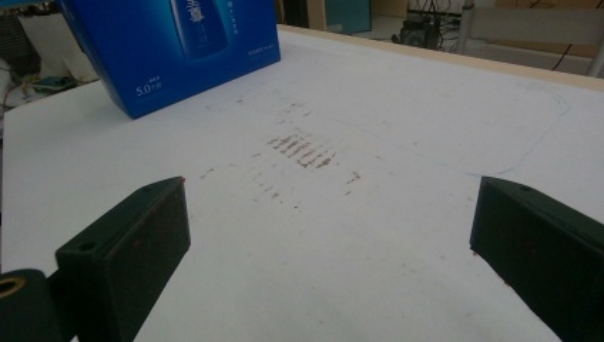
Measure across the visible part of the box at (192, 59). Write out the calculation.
Actual size ≈ 28.4 cm
Opposite edges: (90, 59), (279, 59)
Size in pixels = 279 - 90 = 189 px
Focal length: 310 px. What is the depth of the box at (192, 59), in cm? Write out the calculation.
Depth = focal length · actual size / size in pixels = 310 · 28.4 / 189 = 46.6 cm
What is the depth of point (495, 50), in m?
1.852
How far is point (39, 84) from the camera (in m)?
2.100
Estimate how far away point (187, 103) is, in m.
0.468
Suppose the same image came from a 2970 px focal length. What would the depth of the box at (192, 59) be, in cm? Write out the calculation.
Depth = focal length · actual size / size in pixels = 2970 · 28.4 / 189 = 446.3 cm
